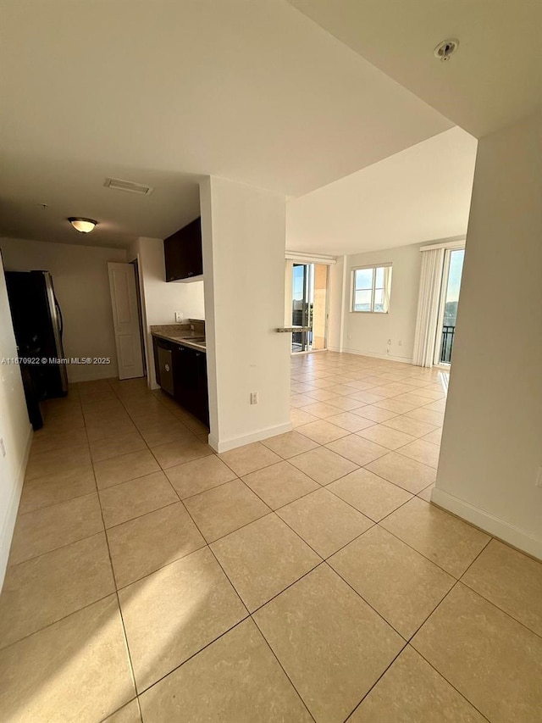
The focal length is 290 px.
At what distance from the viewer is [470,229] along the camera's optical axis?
1620 mm

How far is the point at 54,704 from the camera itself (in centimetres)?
96

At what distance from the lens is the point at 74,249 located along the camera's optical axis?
480 centimetres

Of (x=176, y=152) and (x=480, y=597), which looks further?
(x=176, y=152)

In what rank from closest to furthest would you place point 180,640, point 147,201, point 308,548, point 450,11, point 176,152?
point 450,11 → point 180,640 → point 308,548 → point 176,152 → point 147,201

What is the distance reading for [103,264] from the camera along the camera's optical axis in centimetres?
511

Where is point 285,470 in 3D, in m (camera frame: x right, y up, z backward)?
(0.12, -0.88, -2.32)

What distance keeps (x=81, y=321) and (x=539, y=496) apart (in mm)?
6021

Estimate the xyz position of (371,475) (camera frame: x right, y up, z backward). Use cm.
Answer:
(78, -89, -225)

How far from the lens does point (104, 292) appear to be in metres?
5.17

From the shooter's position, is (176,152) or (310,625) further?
(176,152)

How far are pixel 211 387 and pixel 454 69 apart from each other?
7.73 feet

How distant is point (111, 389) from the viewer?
458 cm

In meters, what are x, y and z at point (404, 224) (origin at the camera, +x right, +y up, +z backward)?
(2.07, 2.13, -4.48)

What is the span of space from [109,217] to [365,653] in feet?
13.4

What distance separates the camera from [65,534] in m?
1.69

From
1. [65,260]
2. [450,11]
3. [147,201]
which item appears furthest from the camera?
[65,260]

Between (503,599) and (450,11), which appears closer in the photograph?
(450,11)

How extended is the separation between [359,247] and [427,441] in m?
4.90

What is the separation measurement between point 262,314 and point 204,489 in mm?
1522

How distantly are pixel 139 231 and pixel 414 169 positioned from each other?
129 inches

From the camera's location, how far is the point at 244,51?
3.68ft

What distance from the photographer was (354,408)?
3756 mm
